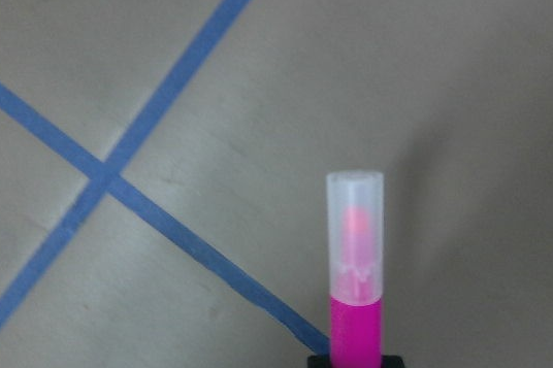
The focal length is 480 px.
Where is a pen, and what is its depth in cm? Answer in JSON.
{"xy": [354, 192], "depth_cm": 13.7}
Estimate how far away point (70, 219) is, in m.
0.230
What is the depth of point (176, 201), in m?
0.227
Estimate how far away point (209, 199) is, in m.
0.226
